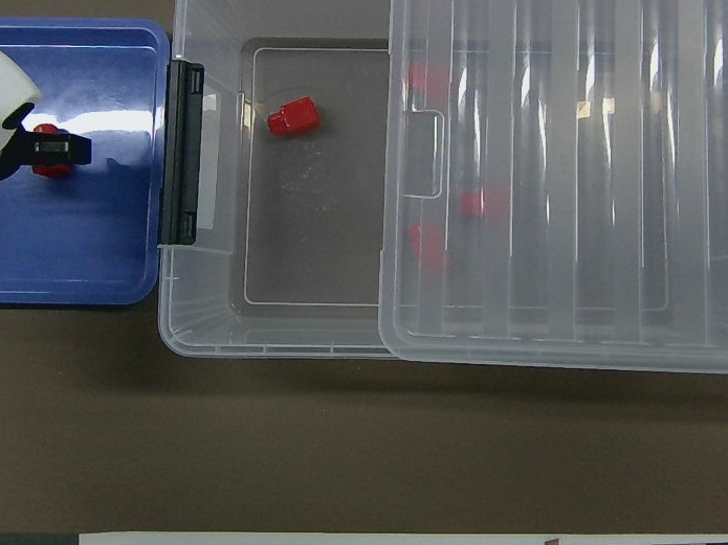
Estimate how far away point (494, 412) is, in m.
0.828
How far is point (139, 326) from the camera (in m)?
0.838
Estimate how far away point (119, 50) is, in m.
0.871
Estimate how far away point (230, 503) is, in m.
0.815
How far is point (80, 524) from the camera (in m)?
0.807
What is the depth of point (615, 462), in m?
0.817
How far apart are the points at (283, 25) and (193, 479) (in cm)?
54.2
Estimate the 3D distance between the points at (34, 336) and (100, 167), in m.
0.208
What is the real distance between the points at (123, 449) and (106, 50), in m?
0.469
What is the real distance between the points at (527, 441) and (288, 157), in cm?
43.0
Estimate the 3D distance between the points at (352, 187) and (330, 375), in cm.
21.9
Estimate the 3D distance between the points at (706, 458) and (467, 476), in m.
0.273
